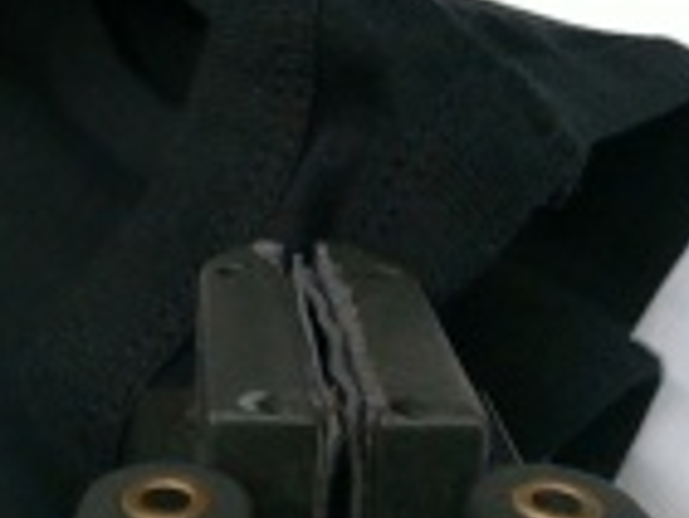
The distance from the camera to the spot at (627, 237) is 7.5 in.
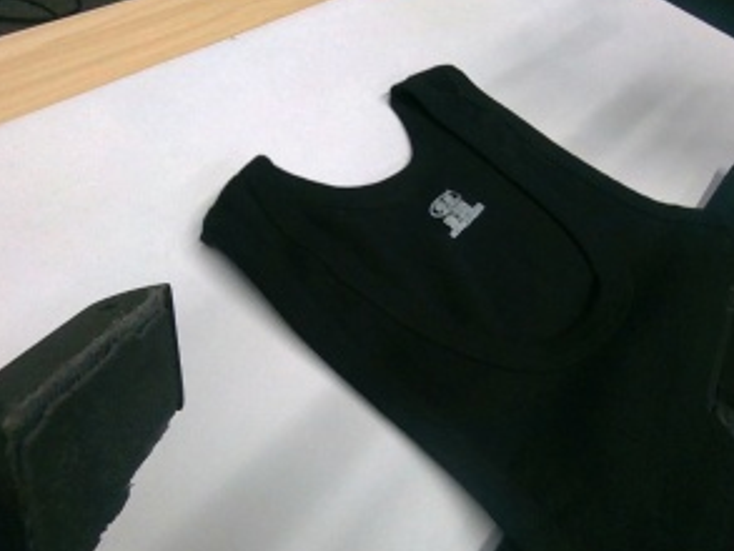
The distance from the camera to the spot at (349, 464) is 8.2 in.
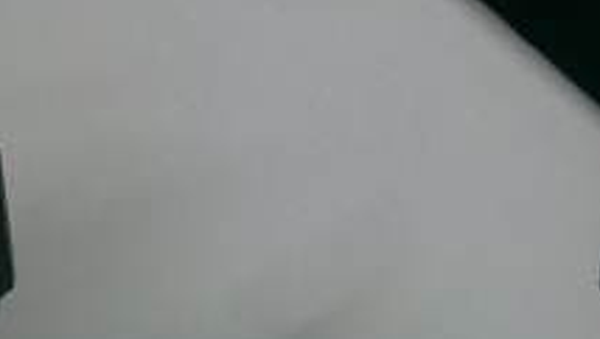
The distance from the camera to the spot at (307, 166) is 8.1 in.
